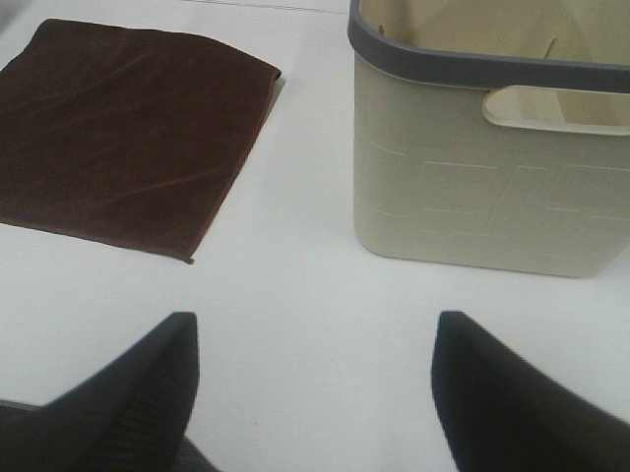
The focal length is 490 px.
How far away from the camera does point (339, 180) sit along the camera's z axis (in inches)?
19.34

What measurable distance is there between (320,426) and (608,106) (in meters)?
0.32

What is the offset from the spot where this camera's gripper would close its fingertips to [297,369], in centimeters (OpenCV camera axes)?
(-1.3, 8.1, 25.0)

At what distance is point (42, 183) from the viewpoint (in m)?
0.48

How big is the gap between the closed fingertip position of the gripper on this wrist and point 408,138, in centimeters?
22.1

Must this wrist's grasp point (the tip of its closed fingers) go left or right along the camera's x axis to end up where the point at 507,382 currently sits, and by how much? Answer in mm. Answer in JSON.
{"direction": "right", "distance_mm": 33}

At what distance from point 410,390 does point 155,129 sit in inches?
14.55

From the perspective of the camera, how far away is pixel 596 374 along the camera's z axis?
372 millimetres

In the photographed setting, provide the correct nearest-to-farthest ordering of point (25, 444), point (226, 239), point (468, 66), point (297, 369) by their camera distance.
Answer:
1. point (25, 444)
2. point (468, 66)
3. point (297, 369)
4. point (226, 239)

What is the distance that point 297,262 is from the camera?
1.411 feet

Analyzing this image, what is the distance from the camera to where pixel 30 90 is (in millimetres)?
569

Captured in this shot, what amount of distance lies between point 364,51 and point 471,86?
0.209 feet

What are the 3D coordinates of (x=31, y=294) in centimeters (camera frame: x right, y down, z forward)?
(-23.1, 6.1, 40.5)

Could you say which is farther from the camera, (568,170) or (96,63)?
(96,63)

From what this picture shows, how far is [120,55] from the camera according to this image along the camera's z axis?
61.2 cm

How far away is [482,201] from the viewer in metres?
0.35

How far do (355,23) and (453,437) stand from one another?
245 millimetres

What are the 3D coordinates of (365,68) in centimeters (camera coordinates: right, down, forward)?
(3.0, -9.1, 29.8)

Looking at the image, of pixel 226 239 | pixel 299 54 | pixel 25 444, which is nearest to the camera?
pixel 25 444

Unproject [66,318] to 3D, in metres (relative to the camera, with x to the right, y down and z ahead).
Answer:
(-0.197, 0.078, 0.393)

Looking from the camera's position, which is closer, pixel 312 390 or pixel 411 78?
pixel 411 78

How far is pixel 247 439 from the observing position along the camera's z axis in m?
0.34

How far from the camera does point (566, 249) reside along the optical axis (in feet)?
1.27

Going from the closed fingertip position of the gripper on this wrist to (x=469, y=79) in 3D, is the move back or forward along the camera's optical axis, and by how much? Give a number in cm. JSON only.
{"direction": "forward", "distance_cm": 15.1}

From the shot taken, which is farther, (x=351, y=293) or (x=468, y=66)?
(x=351, y=293)

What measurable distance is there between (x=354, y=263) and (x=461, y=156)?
14.8 cm

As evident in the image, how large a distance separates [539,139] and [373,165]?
0.11 meters
